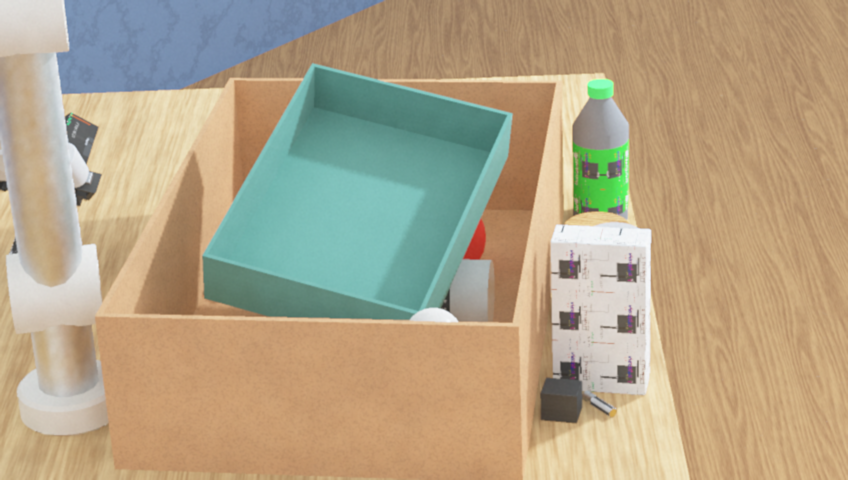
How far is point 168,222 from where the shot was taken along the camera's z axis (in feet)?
6.995

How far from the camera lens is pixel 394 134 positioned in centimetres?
224.6

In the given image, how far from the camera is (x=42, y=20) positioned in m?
1.795

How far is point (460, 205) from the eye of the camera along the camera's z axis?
217.1 centimetres

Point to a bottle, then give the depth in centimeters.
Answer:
(600, 154), 235.8 centimeters

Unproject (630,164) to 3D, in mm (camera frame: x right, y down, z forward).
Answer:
(472, -172, 4605)

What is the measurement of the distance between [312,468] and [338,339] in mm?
147

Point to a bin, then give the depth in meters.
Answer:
(357, 202), 2.167 meters

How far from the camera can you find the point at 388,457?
6.315ft

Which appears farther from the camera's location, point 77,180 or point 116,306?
point 77,180

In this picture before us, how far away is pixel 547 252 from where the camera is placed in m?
2.186

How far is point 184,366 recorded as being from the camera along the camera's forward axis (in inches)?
75.13

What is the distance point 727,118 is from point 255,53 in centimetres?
128.9

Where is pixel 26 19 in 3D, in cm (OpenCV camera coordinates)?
(-35.3, -19.6, 179.2)

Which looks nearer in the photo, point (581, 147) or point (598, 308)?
point (598, 308)

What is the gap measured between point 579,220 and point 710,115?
270.0cm

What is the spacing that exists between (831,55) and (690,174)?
822 mm

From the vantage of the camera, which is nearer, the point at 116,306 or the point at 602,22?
the point at 116,306

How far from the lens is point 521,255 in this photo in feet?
7.682
